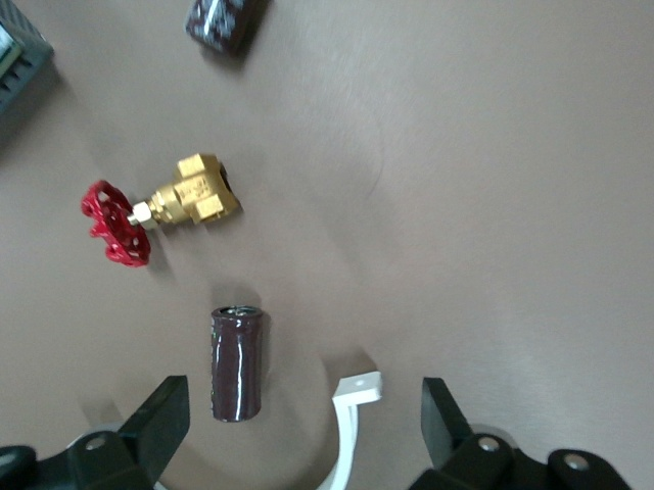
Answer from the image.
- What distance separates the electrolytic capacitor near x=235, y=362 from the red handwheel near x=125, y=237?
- 0.092 m
